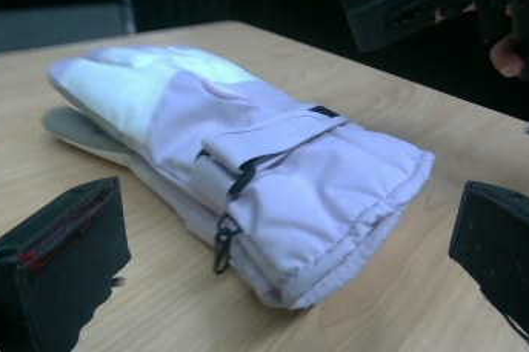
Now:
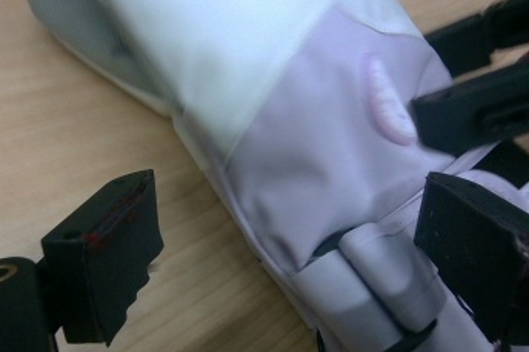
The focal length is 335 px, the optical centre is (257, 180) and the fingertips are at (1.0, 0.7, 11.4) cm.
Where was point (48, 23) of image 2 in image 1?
[54, 132]
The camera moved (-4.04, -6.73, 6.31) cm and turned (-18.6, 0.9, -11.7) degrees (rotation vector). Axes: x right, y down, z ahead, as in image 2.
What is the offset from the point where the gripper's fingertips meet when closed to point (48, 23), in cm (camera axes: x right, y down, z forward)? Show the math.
Match in image 1: (54, 132)
Lens distortion: small
With the camera's turn undone = (54, 132) rotated by (18.6, -0.9, 11.7) degrees = (47, -39)
Shift in y = -39 - 23 = -62 px
Pixels from centre = -39 - 180 = -219 px
Depth = (focal length · move down - pixels from centre · move ahead) / shift = (335 · (-6.73) - (-219) · 6.31) / (-62) = (-2254.55 - (-1381.89)) / (-62) = -872.66 / (-62) = 14.1 cm
Right of the camera = (x - centre x) · depth / focal length = (48 - 257) · 14.1 / 335 = -8.8 cm
Down from the camera = (y - centre y) · depth / focal length = (23 - 180) · 14.1 / 335 = -6.6 cm
From the fingertips = (right, down, depth) - fingertips = (-8.8, -6.6, 14.1) - (1.0, 0.7, 11.4) = (-9.8, -7.3, 2.7) cm
If I closed now, would that point be between the fingertips? no
